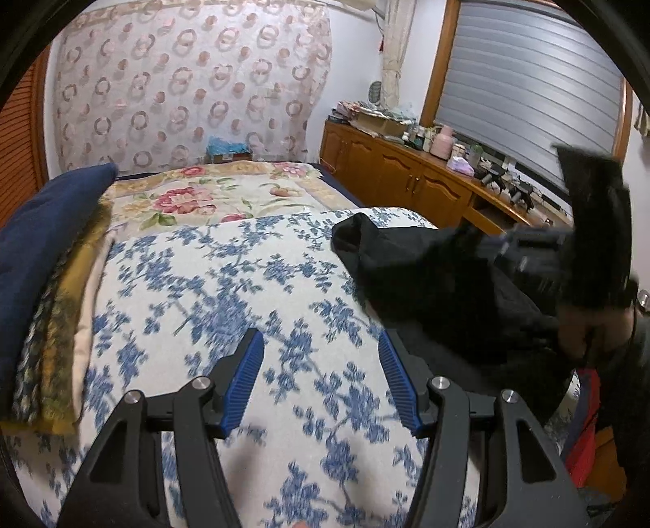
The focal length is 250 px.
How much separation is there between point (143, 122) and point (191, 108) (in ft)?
1.271

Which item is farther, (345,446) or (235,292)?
(235,292)

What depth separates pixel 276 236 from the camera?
310mm

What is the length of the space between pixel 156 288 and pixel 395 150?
1.593 m

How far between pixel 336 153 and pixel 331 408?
213.0cm

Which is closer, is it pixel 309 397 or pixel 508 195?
pixel 309 397

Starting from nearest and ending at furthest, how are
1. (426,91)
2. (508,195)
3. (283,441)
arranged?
(283,441)
(508,195)
(426,91)

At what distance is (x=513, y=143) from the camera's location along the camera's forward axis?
43.58 inches

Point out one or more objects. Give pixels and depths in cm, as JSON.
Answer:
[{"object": "bed", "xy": [228, 284], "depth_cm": 23.2}]

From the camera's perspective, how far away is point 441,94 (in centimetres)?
141.8

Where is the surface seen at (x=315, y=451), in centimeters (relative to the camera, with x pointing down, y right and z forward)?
(12.1, -0.5, 13.4)

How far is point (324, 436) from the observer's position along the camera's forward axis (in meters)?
0.144

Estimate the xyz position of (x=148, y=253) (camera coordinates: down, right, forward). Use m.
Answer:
(-0.020, -0.206, 0.241)

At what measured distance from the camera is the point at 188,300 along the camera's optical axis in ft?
0.677

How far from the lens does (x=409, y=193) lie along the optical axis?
1.427 m

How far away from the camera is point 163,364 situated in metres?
0.154

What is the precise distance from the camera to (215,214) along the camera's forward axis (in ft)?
2.736

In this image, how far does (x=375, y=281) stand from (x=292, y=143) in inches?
80.34
